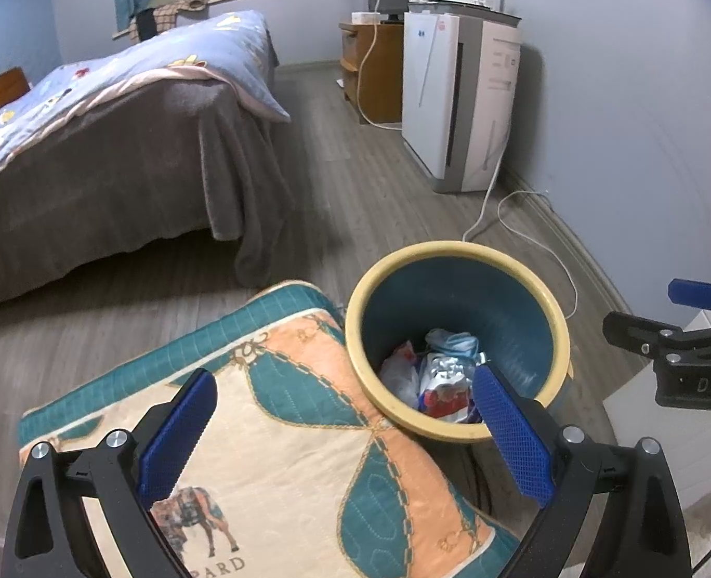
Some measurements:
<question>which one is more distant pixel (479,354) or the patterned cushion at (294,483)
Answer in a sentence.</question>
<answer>Pixel (479,354) is further.</answer>
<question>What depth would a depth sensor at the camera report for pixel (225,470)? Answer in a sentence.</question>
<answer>That's 26.0 cm.</answer>
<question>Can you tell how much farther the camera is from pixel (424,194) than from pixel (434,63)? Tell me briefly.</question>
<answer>About 24.4 cm.</answer>
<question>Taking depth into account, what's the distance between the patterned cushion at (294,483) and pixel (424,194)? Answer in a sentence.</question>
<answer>That's roughly 89.2 cm.</answer>
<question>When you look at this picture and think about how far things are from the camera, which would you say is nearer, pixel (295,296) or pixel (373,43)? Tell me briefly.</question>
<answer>pixel (295,296)</answer>
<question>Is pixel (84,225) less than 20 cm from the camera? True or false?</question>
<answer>false</answer>
